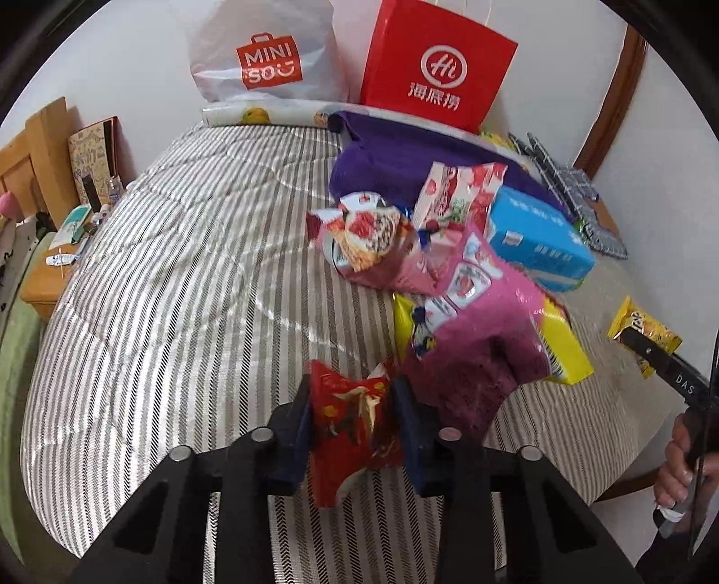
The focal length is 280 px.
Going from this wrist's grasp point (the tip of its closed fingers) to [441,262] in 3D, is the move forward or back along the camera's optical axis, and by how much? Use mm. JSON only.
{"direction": "forward", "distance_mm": 29}

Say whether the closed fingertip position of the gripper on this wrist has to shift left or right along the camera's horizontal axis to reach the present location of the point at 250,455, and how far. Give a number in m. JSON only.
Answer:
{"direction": "left", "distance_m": 0.029}

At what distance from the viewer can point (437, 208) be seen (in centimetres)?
19.6

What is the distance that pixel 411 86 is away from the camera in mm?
348

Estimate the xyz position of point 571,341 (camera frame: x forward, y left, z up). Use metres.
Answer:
(0.105, -0.108, -0.015)

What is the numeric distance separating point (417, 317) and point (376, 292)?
1.99 inches

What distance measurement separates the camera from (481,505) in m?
0.05

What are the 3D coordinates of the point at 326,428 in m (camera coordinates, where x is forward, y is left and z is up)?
(0.096, 0.011, -0.043)

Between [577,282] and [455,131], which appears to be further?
[455,131]

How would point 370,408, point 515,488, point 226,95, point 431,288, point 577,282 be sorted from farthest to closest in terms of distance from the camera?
point 226,95, point 577,282, point 431,288, point 370,408, point 515,488

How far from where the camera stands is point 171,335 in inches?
5.25

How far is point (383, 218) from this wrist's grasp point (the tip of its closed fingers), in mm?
84

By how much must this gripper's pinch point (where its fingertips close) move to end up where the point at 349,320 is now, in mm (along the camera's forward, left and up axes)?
(34, 3, 29)

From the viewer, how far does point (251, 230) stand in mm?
195

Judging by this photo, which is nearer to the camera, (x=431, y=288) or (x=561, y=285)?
(x=431, y=288)

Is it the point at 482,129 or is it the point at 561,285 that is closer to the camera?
the point at 561,285

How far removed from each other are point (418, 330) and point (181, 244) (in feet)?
0.58

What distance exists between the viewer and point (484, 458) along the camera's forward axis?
0.06 metres

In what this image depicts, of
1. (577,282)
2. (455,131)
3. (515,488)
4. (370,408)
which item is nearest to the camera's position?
(515,488)

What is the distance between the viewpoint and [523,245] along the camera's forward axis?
179 mm

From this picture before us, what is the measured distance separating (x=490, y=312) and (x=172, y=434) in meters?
0.16

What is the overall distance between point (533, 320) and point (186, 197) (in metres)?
0.28

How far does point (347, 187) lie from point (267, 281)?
0.380ft

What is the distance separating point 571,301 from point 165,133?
2.652 ft

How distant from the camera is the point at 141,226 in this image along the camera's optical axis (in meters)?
0.18

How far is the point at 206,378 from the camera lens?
0.12m

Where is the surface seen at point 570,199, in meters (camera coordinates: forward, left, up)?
(0.368, -0.405, 0.211)
